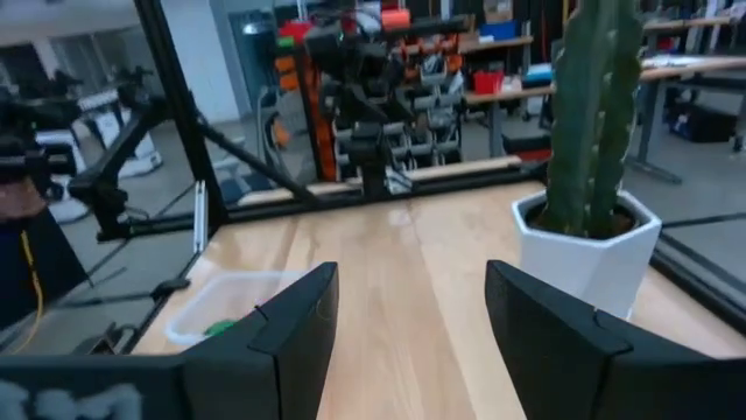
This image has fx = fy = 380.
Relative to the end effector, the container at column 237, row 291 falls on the left.
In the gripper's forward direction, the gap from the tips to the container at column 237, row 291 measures 31.8 centimetres.
